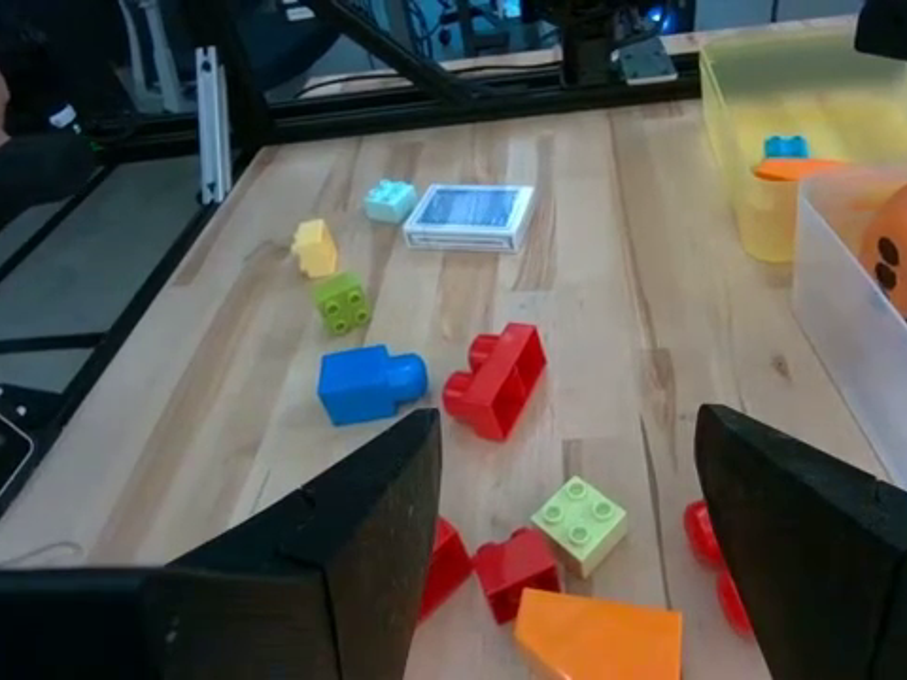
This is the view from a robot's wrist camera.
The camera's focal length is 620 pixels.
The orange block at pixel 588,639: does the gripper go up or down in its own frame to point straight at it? down
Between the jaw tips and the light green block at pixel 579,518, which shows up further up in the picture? the jaw tips
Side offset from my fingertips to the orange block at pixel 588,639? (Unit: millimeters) 14 millimeters right
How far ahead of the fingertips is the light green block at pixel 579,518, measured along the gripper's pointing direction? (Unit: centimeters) approximately 13.7 centimeters
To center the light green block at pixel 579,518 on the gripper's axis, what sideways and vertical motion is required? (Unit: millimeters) 15 millimeters right, then 120 millimeters down
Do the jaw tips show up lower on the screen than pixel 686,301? yes
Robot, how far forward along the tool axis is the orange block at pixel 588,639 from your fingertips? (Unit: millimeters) approximately 79 millimeters
